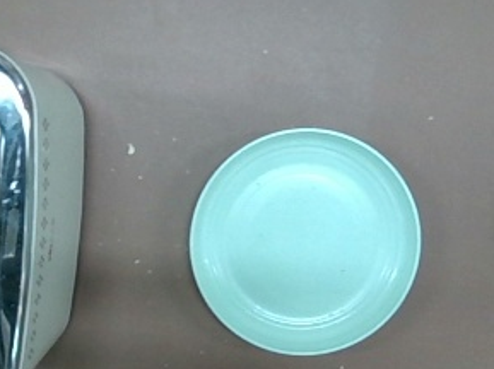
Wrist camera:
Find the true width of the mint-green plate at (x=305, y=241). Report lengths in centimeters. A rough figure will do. The mint-green plate at (x=305, y=241): about 20 centimeters.
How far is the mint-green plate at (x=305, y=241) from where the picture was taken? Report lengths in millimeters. Somewhere near 587 millimeters.
